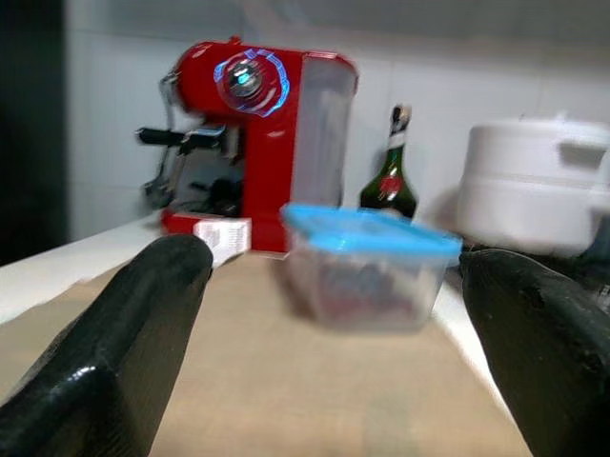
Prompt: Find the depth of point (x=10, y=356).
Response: 21.3 centimeters

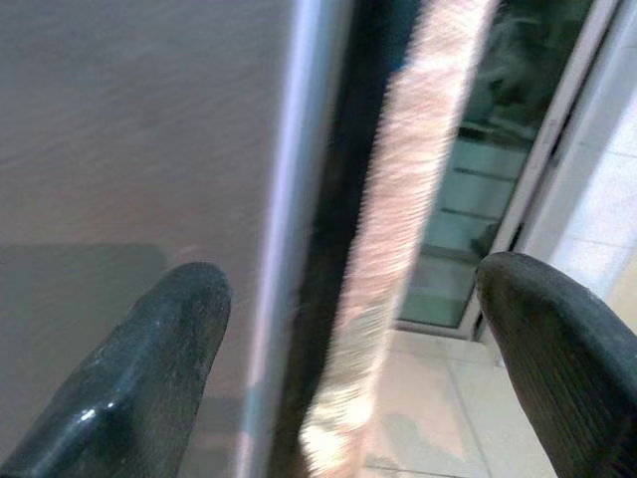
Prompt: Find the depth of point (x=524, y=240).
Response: 125.5 centimeters

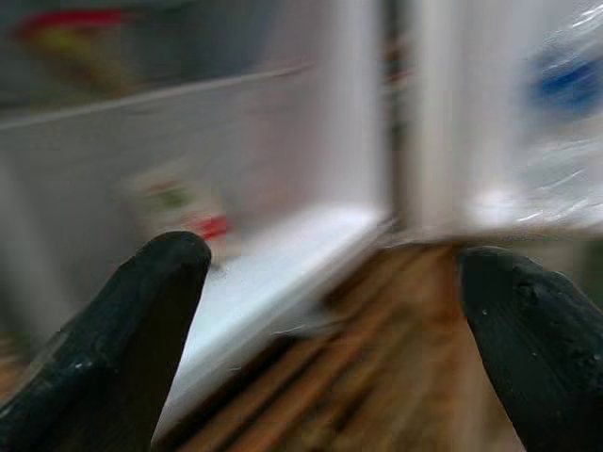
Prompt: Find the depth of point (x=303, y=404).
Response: 32.0 centimeters

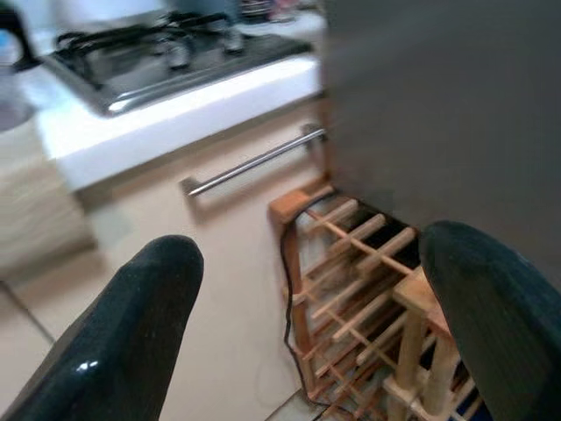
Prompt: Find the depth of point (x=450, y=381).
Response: 38.8 centimeters

